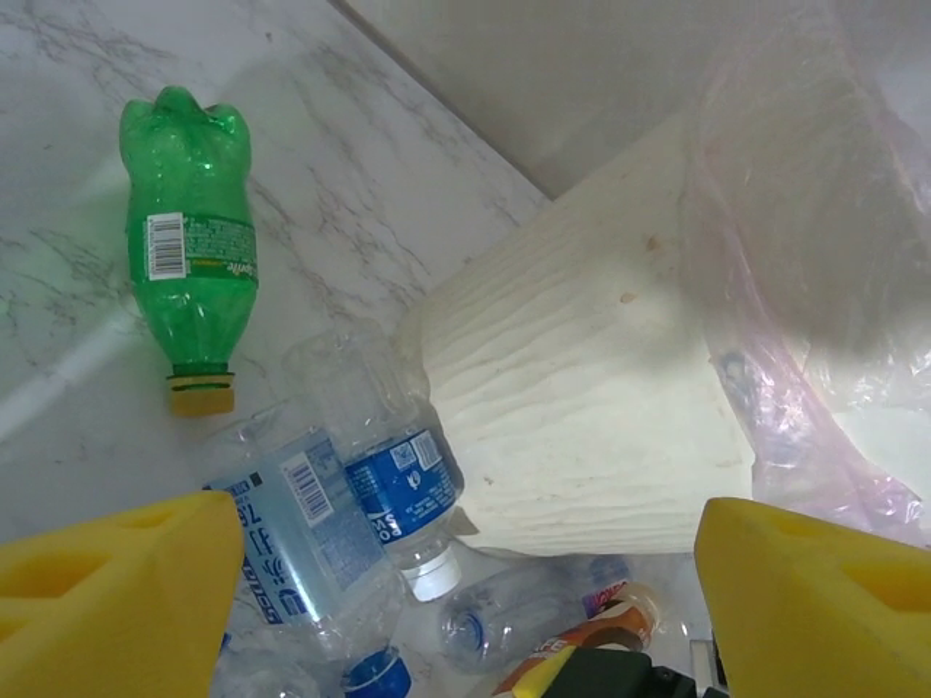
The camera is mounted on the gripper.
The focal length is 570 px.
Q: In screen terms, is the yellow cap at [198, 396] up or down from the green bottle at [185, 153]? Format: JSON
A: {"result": "down"}
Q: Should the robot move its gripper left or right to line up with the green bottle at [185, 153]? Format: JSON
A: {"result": "left"}
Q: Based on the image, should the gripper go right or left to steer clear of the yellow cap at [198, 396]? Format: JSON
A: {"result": "right"}
